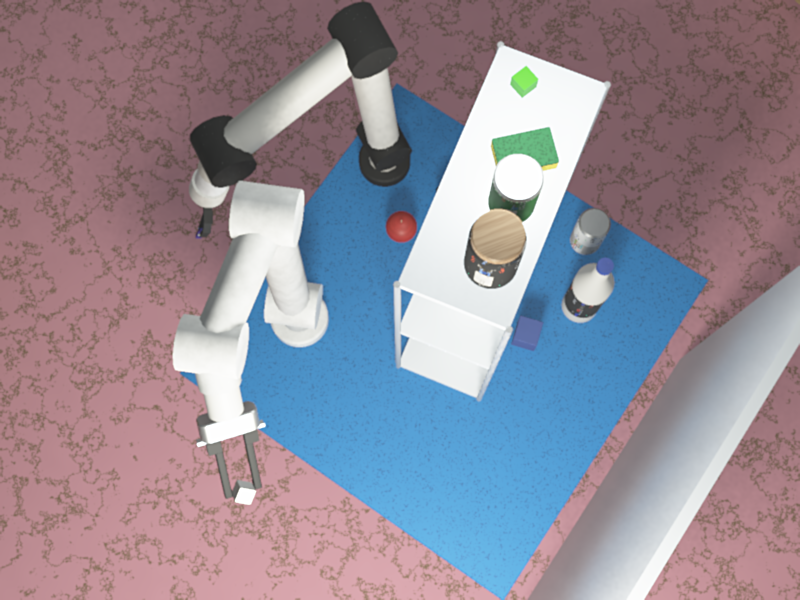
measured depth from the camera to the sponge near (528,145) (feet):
5.4
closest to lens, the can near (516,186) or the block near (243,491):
can
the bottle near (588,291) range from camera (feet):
6.8
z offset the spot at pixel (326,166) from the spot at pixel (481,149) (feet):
4.4
